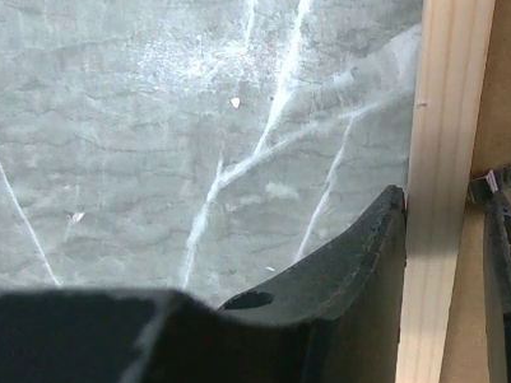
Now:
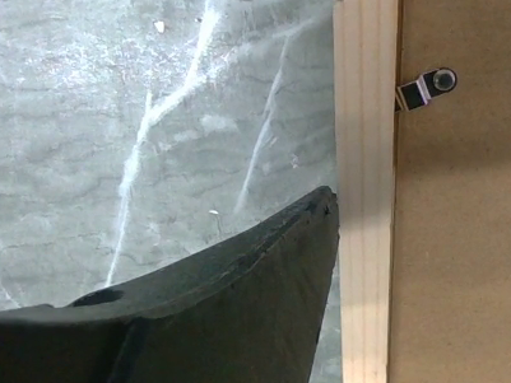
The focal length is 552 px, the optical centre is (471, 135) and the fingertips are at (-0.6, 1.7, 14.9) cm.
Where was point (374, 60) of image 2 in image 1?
[450, 157]
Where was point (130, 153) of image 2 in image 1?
[199, 211]
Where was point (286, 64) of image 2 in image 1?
[348, 142]
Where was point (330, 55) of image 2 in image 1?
[396, 139]
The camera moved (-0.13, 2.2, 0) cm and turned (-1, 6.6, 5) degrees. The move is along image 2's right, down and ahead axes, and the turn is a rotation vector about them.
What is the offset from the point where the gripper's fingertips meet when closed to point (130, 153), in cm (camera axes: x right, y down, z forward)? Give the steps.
Same point in image 1: (199, 211)
Lens distortion: small
With the camera's turn undone = (199, 211) rotated by (1, -6.6, -5) degrees = (124, 234)
Parallax in y = 234 - 153 = 81 px
Pixels from centre = 234 - 135 = 99 px
Depth = (focal length × move down - pixels from centre × move ahead) / parallax = (552 × 2.2 - 99 × 0) / 81 = (1214.4 - 0) / 81 = 1214.4 / 81 = 15.0 cm
Right of the camera = (x - centre x) × depth / focal length = (130 - 471) × 15.0 / 552 = -9.3 cm
Down from the camera = (y - centre y) × depth / focal length = (153 - 135) × 15.0 / 552 = 0.5 cm
Offset = (right, down, depth) - fingertips = (-9.3, 0.5, 15.0) - (-0.6, 1.7, 14.9) = (-8.7, -1.2, 0.1) cm
Between the fingers? no
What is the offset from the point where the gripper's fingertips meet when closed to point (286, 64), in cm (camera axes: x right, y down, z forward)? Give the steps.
Same point in image 1: (348, 142)
Lens distortion: small
With the camera's turn undone = (348, 142) rotated by (1, -6.6, -5) degrees = (280, 146)
Parallax in y = 146 - 64 = 82 px
Pixels from centre = 146 - 135 = 11 px
Depth = (focal length × move down - pixels from centre × move ahead) / parallax = (552 × 2.2 - 11 × 0) / 82 = (1214.4 - 0) / 82 = 1214.4 / 82 = 14.8 cm
Right of the camera = (x - centre x) × depth / focal length = (286 - 471) × 14.8 / 552 = -5.0 cm
Down from the camera = (y - centre y) × depth / focal length = (64 - 135) × 14.8 / 552 = -1.9 cm
Offset = (right, down, depth) - fingertips = (-5.0, -1.9, 14.8) - (-0.6, 1.7, 14.9) = (-4.4, -3.6, -0.1) cm
Between the fingers? no
